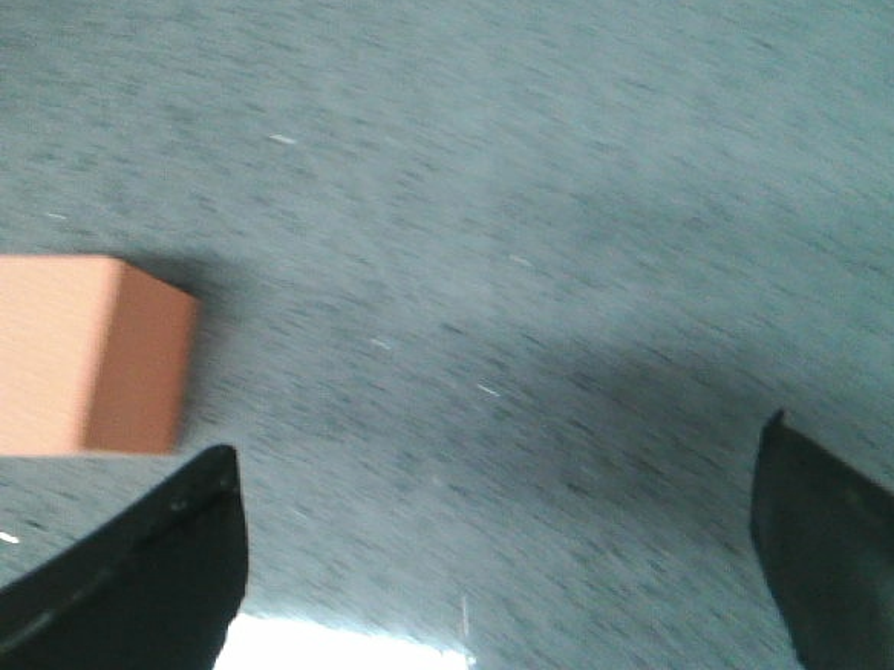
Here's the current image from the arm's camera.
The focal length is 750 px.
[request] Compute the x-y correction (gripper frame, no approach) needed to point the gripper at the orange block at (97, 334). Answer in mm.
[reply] 117 mm to the left, 20 mm down
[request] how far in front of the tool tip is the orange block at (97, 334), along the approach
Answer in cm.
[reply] about 10.4 cm
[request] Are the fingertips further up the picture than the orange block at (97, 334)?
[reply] no
